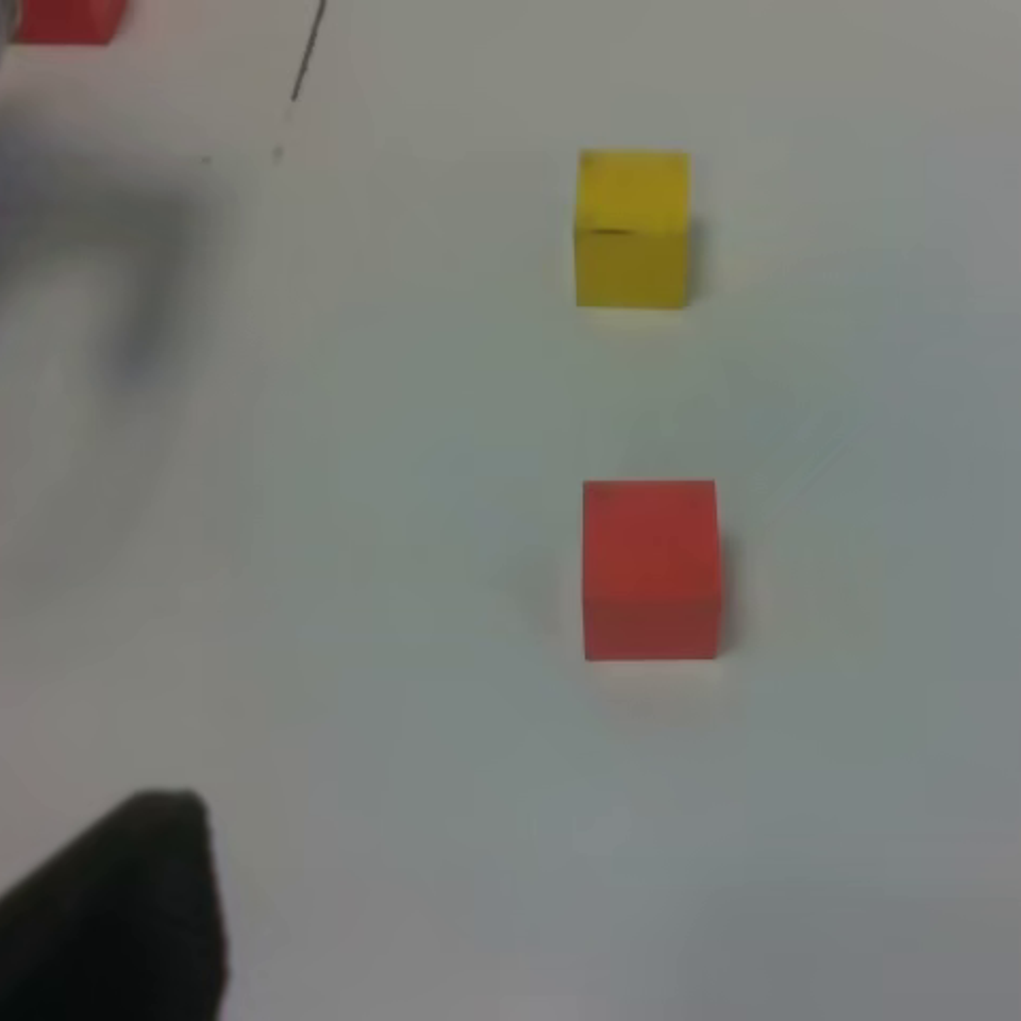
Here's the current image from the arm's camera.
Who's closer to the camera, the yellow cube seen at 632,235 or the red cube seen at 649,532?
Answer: the red cube
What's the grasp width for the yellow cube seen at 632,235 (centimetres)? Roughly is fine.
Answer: about 4 centimetres
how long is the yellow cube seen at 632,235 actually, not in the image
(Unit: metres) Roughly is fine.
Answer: about 0.05 metres
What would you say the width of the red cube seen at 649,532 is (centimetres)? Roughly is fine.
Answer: about 4 centimetres
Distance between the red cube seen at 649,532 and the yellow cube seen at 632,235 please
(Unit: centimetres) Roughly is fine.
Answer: about 13 centimetres
